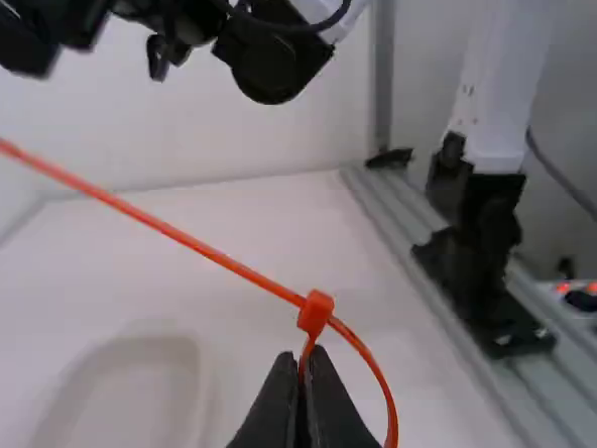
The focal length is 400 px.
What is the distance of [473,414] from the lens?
0.35 meters

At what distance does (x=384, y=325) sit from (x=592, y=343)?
200mm

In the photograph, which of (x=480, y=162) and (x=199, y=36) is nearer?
(x=199, y=36)

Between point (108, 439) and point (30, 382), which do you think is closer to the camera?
point (108, 439)

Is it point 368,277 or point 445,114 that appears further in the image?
point 445,114

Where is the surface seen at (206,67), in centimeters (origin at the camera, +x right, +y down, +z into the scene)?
(-19.5, -33.1, 83.0)

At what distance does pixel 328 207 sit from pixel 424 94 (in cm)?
36.5

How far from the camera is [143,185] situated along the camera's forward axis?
0.93m

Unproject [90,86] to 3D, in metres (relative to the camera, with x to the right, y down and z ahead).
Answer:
(-0.435, -0.287, 0.817)

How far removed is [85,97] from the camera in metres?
0.82

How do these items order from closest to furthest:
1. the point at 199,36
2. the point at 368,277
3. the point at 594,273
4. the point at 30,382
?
the point at 199,36, the point at 30,382, the point at 368,277, the point at 594,273

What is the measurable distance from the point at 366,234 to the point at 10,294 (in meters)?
0.55

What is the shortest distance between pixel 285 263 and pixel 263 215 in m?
0.18

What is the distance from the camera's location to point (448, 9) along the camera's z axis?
81.1 centimetres

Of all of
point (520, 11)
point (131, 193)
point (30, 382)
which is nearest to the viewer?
point (520, 11)

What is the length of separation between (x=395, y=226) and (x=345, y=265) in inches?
4.40

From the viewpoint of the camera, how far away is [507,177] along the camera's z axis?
35.2 cm

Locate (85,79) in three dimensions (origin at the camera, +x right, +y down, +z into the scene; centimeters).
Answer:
(-44.2, -30.0, 81.0)

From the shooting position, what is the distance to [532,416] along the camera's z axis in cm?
31.7

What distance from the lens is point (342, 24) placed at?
272 mm

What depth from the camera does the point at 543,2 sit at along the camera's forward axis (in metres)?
0.30

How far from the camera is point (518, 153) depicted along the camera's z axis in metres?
0.35

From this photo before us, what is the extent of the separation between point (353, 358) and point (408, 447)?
0.11m
